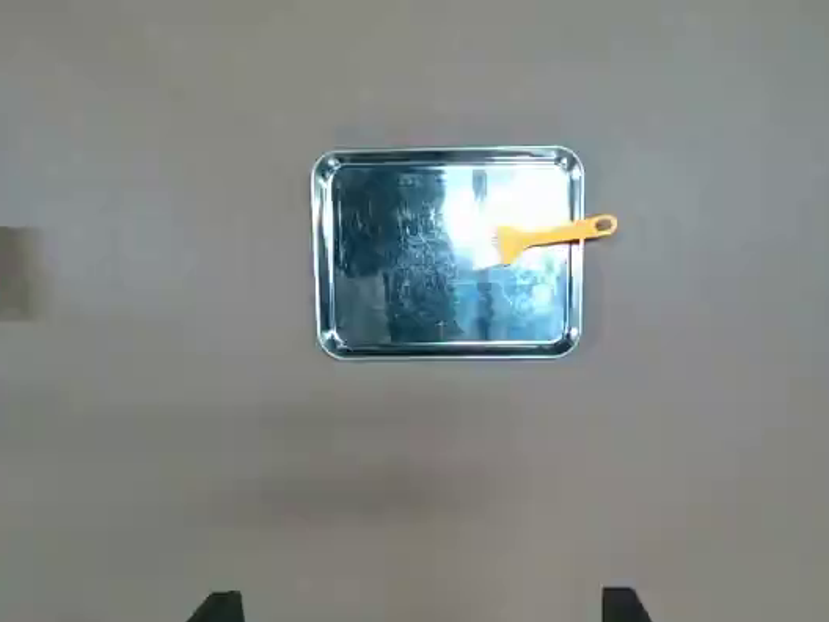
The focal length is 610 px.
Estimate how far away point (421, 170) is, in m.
0.604
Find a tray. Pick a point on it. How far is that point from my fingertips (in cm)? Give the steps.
Where the fingertips would meet: pixel (428, 592), depth ≈ 15.6 cm
Tray: pixel (448, 340), depth ≈ 62.8 cm
Forward = object depth − fingertip depth = 62.8 − 15.6 = 47.2 cm
Right of the fingertips ≈ -0.6 cm
Down from the fingertips ≈ -9.5 cm
Total distance = √(forward² + right² + down²) = √(47.2² + (-0.6)² + (-9.5)²) = 48.2 cm
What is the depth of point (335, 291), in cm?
62.2
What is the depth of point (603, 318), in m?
0.620
